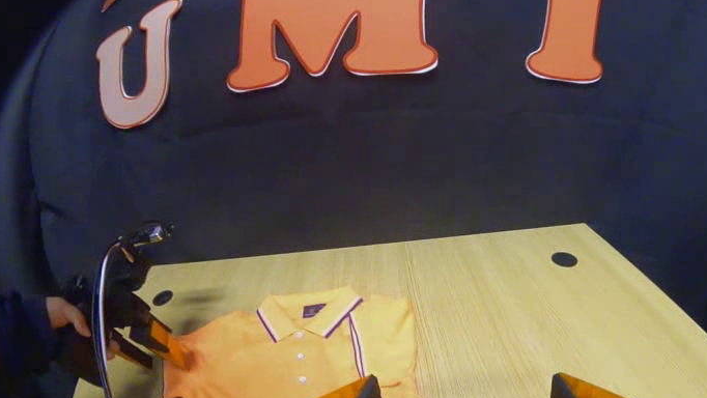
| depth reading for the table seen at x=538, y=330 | 36.8 cm |
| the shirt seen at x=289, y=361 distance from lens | 39.4 cm |
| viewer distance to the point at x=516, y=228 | 63.3 cm |
